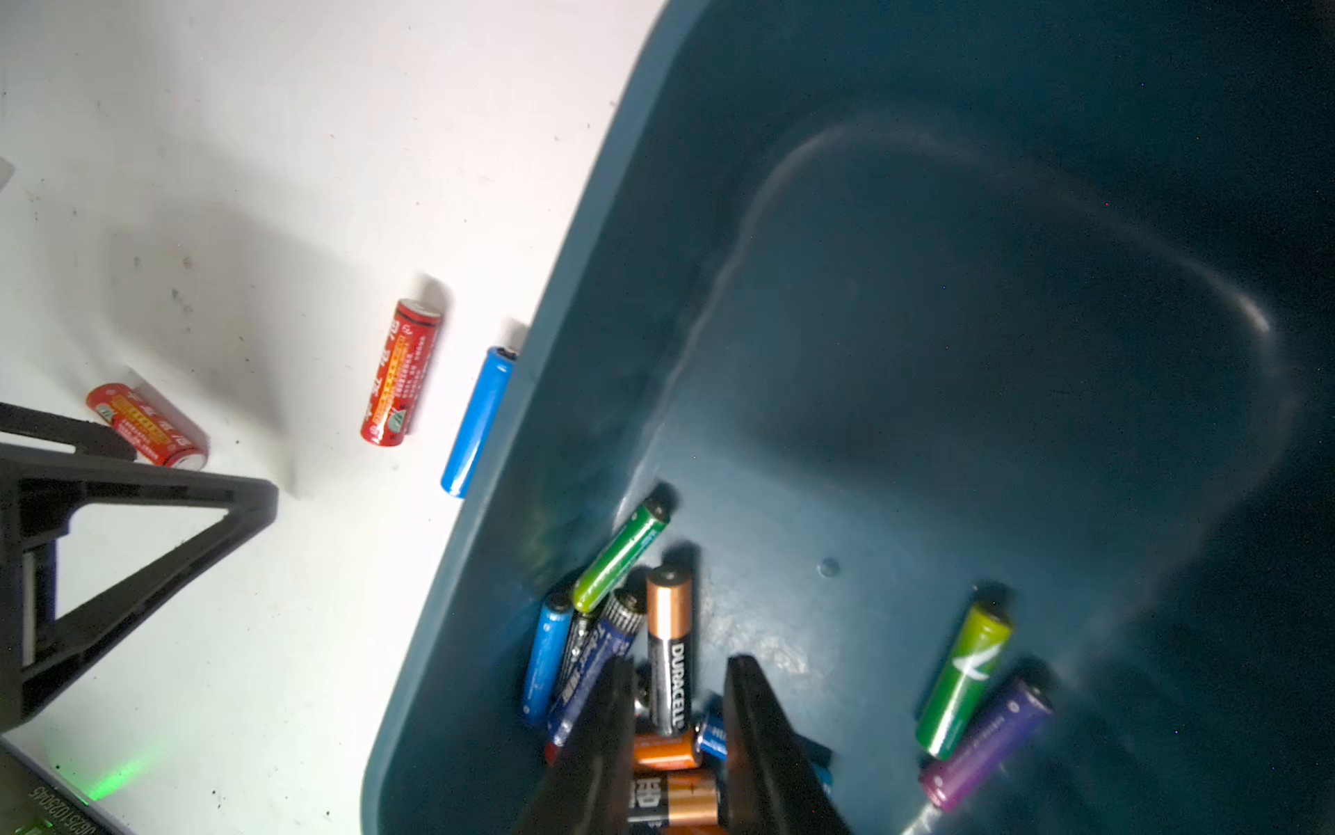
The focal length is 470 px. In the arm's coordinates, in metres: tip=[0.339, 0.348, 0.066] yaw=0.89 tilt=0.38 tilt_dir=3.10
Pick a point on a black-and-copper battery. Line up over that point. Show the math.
Black-and-copper battery: at (669, 578)
Going straight down, the gripper lands at: (710, 558)
Offset right in the picture ≈ -0.012 m
Offset up in the picture ≈ -0.004 m
Picture right, in the arm's axes = (cos(yaw), sin(yaw)) = (cos(0.89), sin(0.89)) = (0.629, 0.777)
Picture up, in the arm's axes = (-sin(yaw), cos(yaw)) = (-0.777, 0.629)
Move = offset right × picture right + offset up × picture up = -0.012 × (0.629, 0.777) + (-0.004) × (-0.777, 0.629) = (-0.004, -0.012) m
Goal = tip + move = (0.339, 0.348) + (-0.004, -0.012) = (0.335, 0.336) m
Distance to move = √((-0.004)² + (-0.012)²) = 0.013 m
Lined up to begin with (within 0.02 m)? 0.013 < 0.02, so yes
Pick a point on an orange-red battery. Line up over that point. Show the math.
Orange-red battery: at (414, 325)
Going straight down, the gripper lands at: (710, 558)
Offset right in the picture ≈ -0.100 m
Offset up in the picture ≈ 0.067 m
Picture right, in the arm's axes = (cos(yaw), sin(yaw)) = (cos(0.89), sin(0.89)) = (0.629, 0.777)
Picture up, in the arm's axes = (-sin(yaw), cos(yaw)) = (-0.777, 0.629)
Move = offset right × picture right + offset up × picture up = -0.100 × (0.629, 0.777) + 0.067 × (-0.777, 0.629) = (-0.115, -0.036) m
Goal = tip + move = (0.339, 0.348) + (-0.115, -0.036) = (0.224, 0.312) m
Distance to move = √((-0.115)² + (-0.036)²) = 0.121 m
Lined up to begin with (within 0.02 m)? 0.121 ≥ 0.02, so no
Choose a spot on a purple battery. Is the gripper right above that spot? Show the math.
Purple battery: at (998, 732)
Going straight down, the gripper lands at: (710, 558)
Offset right in the picture ≈ 0.083 m
Offset up in the picture ≈ -0.036 m
Picture right, in the arm's axes = (cos(yaw), sin(yaw)) = (cos(0.89), sin(0.89)) = (0.629, 0.777)
Picture up, in the arm's axes = (-sin(yaw), cos(yaw)) = (-0.777, 0.629)
Move = offset right × picture right + offset up × picture up = 0.083 × (0.629, 0.777) + (-0.036) × (-0.777, 0.629) = (0.080, 0.042) m
Goal = tip + move = (0.339, 0.348) + (0.080, 0.042) = (0.419, 0.390) m
Distance to move = √(0.080² + 0.042²) = 0.090 m
Lined up (within 0.02 m)? 0.090 ≥ 0.02, so no
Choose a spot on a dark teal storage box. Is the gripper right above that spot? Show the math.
Dark teal storage box: at (939, 308)
Going straight down, the gripper lands at: (710, 558)
Offset right in the picture ≈ 0.059 m
Offset up in the picture ≈ 0.072 m
Picture right, in the arm's axes = (cos(yaw), sin(yaw)) = (cos(0.89), sin(0.89)) = (0.629, 0.777)
Picture up, in the arm's axes = (-sin(yaw), cos(yaw)) = (-0.777, 0.629)
Move = offset right × picture right + offset up × picture up = 0.059 × (0.629, 0.777) + 0.072 × (-0.777, 0.629) = (-0.019, 0.091) m
Goal = tip + move = (0.339, 0.348) + (-0.019, 0.091) = (0.320, 0.439) m
Distance to move = √((-0.019)² + 0.091²) = 0.093 m
Lined up (within 0.02 m)? 0.093 ≥ 0.02, so no
